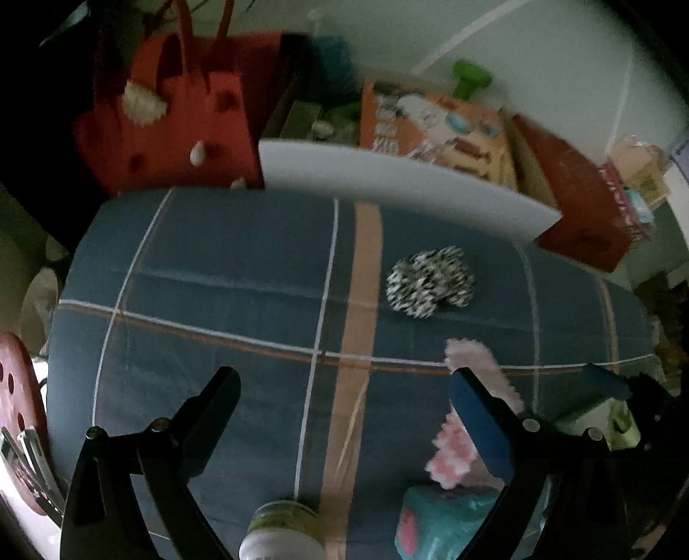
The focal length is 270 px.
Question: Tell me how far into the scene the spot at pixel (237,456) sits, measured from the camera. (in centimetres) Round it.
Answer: About 17 centimetres.

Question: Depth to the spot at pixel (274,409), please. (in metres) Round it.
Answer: About 0.19 metres.

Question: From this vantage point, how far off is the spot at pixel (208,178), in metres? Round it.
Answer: About 0.28 metres.

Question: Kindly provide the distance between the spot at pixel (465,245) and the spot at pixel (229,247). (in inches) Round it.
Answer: About 10 inches.

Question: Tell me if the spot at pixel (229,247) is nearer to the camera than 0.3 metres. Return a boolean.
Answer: True

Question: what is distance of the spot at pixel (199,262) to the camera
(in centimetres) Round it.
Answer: About 22 centimetres.

